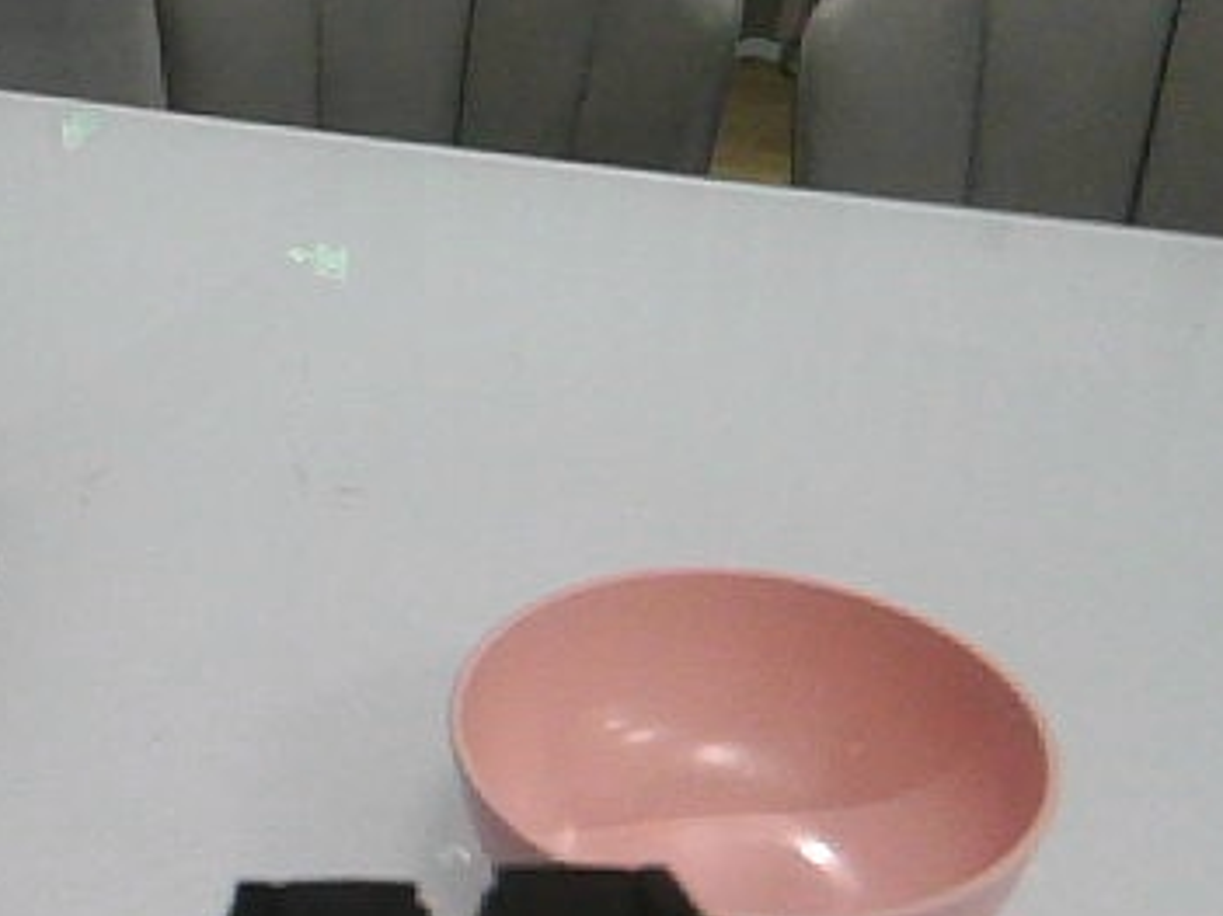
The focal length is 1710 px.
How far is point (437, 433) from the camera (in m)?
0.648
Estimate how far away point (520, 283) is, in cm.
78.3
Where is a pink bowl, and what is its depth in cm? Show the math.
Location: (778, 740)
Edges: (500, 630), (1005, 897)
Size in pixels = sqrt((1005 - 500)^2 + (897 - 630)^2) = 571 px
Actual size ≈ 13.4 cm
Distance from the camera = focal length * actual size / size in pixels = 1710 * 13.4 / 571 = 40.1 cm
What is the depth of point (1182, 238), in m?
0.840
